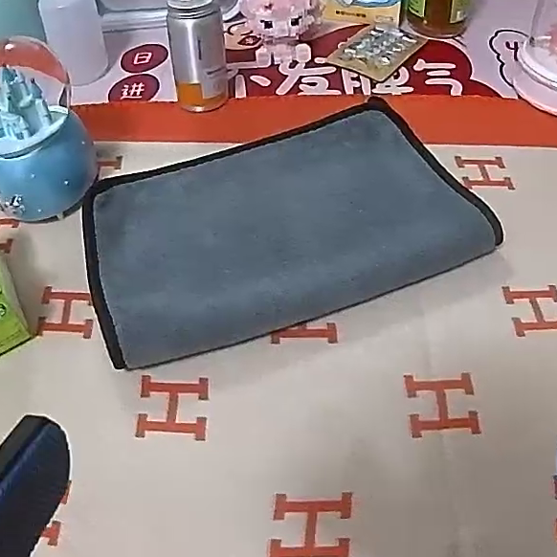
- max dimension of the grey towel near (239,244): 29.6 cm.
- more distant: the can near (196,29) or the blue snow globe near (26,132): The can.
